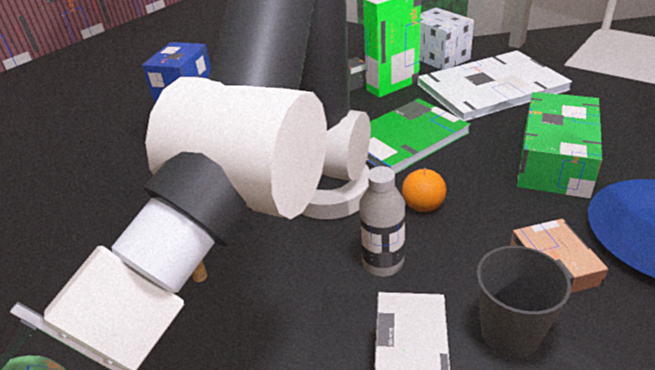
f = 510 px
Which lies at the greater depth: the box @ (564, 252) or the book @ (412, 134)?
book
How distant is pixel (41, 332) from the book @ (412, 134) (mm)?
596
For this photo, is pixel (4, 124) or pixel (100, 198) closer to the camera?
pixel (100, 198)
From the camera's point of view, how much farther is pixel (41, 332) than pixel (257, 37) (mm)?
223
